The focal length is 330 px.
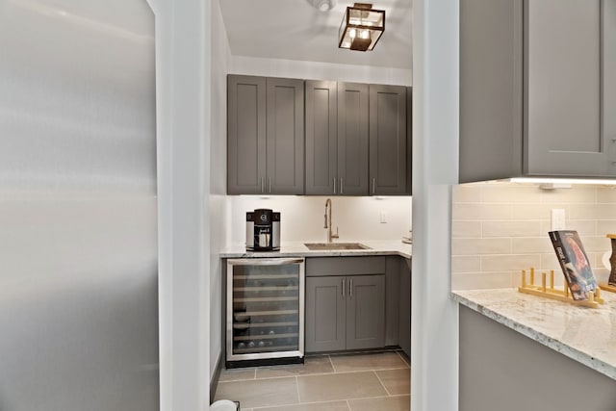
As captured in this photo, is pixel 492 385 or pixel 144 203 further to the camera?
pixel 492 385

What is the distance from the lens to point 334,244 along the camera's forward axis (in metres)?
3.40

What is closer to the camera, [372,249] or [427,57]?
[427,57]

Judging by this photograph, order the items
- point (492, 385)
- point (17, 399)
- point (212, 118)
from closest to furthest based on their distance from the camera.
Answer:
1. point (17, 399)
2. point (492, 385)
3. point (212, 118)

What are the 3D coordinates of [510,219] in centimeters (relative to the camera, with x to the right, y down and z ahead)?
(90, 6, 145)

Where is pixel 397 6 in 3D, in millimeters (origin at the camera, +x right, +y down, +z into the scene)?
(666, -1491, 2443)

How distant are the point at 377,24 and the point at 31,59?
7.48 feet

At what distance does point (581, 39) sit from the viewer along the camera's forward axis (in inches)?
45.6

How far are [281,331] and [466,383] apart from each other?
5.55 feet

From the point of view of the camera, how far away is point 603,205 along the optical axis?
1.54 meters

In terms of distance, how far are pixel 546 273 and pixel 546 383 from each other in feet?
1.93

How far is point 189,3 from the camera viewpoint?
51.4 inches

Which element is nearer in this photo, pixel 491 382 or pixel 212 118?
pixel 491 382

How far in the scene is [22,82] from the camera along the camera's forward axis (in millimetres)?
445

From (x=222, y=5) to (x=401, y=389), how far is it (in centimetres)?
318

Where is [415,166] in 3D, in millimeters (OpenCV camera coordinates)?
(483, -178, 1471)

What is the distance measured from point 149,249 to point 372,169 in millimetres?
2539

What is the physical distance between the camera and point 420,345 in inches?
56.4

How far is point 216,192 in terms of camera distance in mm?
2416

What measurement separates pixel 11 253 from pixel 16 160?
0.12m

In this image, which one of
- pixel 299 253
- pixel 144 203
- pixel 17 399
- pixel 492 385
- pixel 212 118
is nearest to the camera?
pixel 17 399

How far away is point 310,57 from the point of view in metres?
3.35

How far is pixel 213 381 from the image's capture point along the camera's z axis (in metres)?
2.30
